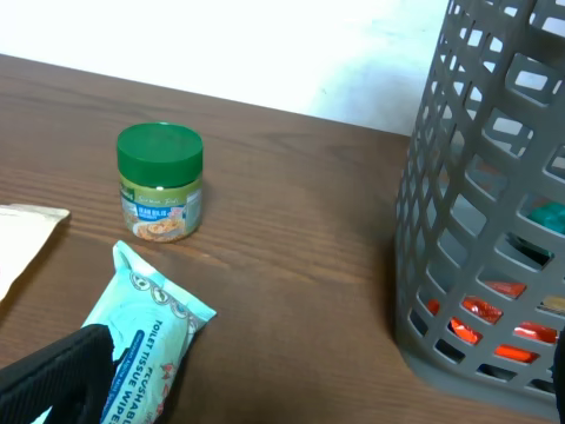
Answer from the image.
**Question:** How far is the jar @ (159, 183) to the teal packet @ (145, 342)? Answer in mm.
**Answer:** 126

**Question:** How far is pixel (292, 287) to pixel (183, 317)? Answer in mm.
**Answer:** 106

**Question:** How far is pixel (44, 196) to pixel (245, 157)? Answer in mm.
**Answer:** 217

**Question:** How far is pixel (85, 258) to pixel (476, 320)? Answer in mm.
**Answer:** 287

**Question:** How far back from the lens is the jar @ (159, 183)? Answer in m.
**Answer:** 0.296

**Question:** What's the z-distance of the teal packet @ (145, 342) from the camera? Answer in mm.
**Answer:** 214

